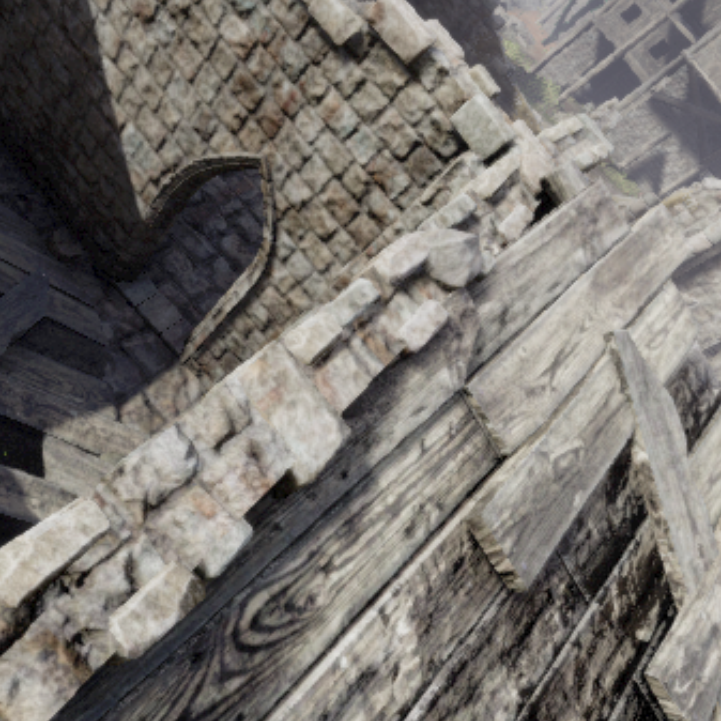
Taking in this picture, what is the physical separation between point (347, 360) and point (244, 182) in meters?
12.5

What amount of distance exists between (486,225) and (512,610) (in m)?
3.46

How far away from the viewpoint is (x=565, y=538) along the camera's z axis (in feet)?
19.3

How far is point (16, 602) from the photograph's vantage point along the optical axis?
2.61m

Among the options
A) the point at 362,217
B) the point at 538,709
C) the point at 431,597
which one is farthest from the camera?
the point at 362,217

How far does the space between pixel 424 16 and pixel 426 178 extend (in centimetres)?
2129

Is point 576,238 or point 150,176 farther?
point 150,176

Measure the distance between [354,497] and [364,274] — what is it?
163cm

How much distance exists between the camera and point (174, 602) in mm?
3040

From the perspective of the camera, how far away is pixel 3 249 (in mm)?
10665

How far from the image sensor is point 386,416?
4.97 metres

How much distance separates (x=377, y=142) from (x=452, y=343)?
13.4 ft

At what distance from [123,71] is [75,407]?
17.0 feet

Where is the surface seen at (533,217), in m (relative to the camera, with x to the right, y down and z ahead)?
(1.73, -1.48, 7.34)

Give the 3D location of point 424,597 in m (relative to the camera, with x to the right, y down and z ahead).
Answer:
(0.41, 1.64, 4.84)

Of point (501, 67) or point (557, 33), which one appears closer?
point (501, 67)

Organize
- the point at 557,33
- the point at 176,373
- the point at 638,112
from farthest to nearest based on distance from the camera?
the point at 557,33
the point at 638,112
the point at 176,373

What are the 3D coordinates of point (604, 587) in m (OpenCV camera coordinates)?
(1.98, 1.88, 6.02)

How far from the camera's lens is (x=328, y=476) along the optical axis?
4.55 meters

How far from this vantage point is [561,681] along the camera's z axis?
5434 millimetres

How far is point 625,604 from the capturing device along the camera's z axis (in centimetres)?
613

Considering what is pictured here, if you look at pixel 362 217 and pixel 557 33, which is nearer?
pixel 362 217

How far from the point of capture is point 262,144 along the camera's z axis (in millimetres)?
9460
